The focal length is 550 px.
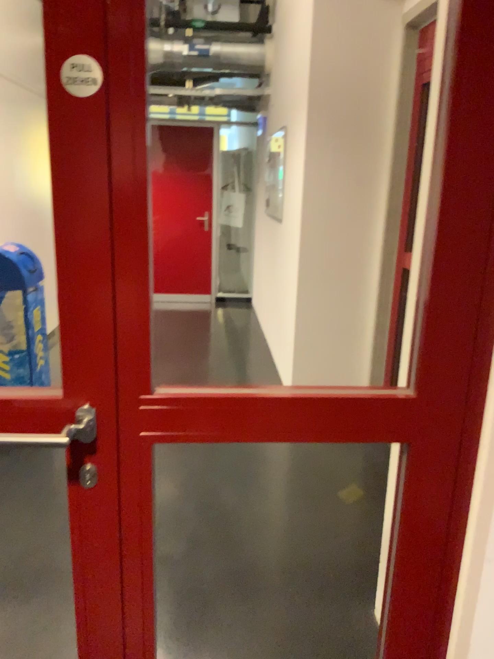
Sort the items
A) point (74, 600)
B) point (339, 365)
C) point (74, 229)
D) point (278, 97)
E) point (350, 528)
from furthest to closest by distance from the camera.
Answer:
point (278, 97), point (339, 365), point (350, 528), point (74, 600), point (74, 229)

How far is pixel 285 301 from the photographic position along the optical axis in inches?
161

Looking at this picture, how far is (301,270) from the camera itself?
12.1 feet

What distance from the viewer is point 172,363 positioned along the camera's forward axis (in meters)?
2.13

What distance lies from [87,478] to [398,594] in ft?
2.17

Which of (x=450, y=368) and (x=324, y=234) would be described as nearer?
(x=450, y=368)

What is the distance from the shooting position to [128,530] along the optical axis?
1.03 m

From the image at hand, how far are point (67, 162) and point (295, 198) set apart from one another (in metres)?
3.07

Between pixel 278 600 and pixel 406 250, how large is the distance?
221cm

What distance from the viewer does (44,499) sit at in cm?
255

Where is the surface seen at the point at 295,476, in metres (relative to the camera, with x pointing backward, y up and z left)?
(-2.90, -0.78, -0.25)

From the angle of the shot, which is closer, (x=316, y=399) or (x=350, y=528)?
(x=316, y=399)

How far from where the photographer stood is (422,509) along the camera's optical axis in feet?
3.50

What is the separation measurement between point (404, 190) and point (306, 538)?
83.8 inches

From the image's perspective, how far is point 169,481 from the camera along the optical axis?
9.16ft

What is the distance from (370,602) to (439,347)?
1437mm

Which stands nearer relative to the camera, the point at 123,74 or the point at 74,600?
the point at 123,74

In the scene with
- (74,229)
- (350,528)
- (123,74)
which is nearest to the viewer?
(123,74)

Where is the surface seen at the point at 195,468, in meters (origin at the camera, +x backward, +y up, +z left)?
(-2.91, -0.74, 0.28)

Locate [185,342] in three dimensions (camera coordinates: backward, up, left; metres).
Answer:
(-2.16, -0.06, 0.25)

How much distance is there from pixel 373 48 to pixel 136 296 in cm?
309

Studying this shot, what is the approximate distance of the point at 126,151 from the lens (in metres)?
0.86

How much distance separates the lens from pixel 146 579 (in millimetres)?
1069
